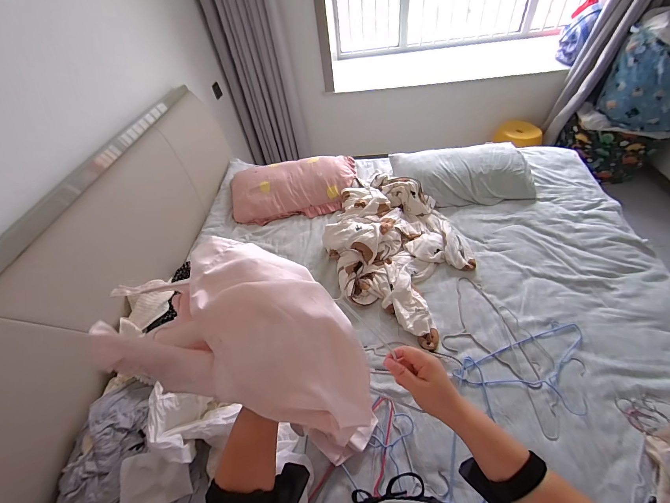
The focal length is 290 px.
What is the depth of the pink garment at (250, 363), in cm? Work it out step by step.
Edges: (94, 323), (371, 437)
True span ≈ 37.1 cm
Span in pixels = sqrt((371 - 94)^2 + (437 - 323)^2) = 300 px
Distance = focal length * true span / span in pixels = 290 * 37.1 / 300 = 35.9 cm
